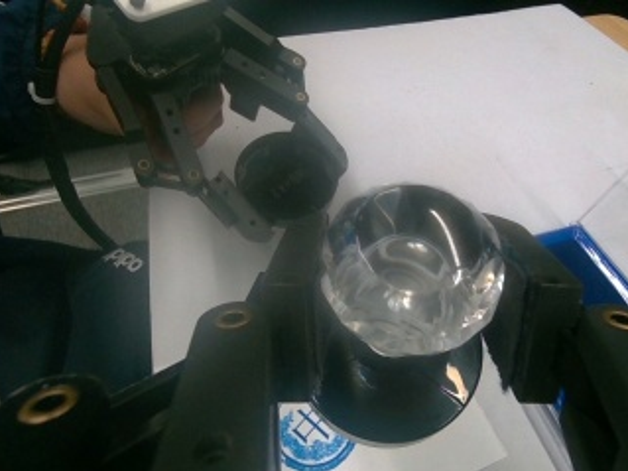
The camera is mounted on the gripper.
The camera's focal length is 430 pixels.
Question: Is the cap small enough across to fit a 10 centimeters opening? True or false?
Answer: True.

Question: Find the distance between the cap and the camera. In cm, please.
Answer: 22.2 centimeters.

